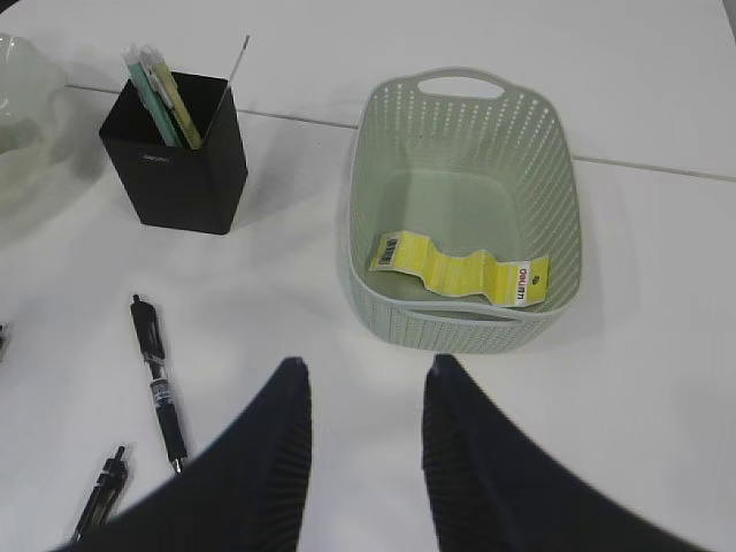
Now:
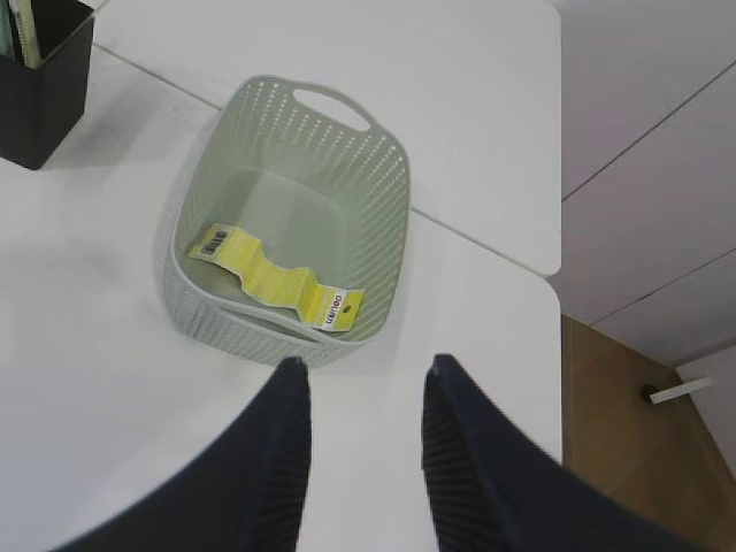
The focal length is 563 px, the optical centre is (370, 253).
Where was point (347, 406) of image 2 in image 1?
[566, 378]
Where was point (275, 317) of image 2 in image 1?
[465, 306]
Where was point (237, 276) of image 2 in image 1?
[418, 277]
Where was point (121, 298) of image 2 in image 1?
[323, 324]
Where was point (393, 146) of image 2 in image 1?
[535, 101]
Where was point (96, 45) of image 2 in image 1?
[239, 111]
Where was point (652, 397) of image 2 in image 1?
out of view
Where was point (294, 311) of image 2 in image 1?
[483, 295]
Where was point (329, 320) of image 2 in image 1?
[520, 295]
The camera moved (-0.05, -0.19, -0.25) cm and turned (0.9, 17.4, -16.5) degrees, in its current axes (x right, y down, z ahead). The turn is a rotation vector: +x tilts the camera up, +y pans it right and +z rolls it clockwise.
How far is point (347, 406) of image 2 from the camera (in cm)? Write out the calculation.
In image 1: (566, 378)
Lens distortion: small
With the camera's turn undone = (566, 378) rotated by (-0.9, -17.4, 16.5) degrees = (348, 406)
Shift in x = 348 - 347 = 1 px, too small to triangulate
Estimated depth ≈ 42.6 cm
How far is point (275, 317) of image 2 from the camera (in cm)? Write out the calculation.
In image 1: (465, 306)
Lens distortion: small
With the camera's turn undone = (465, 306) rotated by (-0.9, -17.4, 16.5) degrees = (275, 315)
Shift in y = 315 - 317 = -2 px, too small to triangulate
Estimated depth ≈ 32.8 cm
